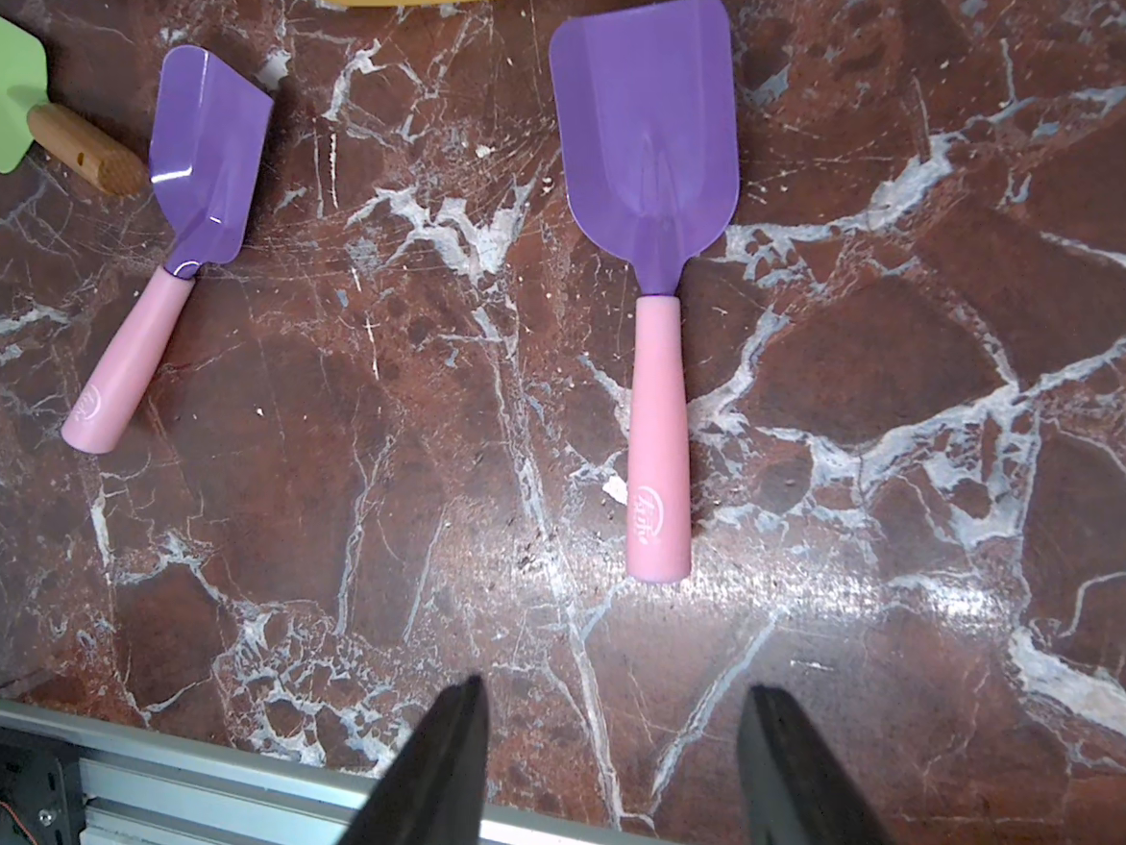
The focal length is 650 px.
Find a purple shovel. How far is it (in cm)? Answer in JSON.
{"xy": [211, 109], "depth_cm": 30.9}
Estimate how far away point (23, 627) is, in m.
0.409
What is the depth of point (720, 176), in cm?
24.3
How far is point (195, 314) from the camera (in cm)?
34.3
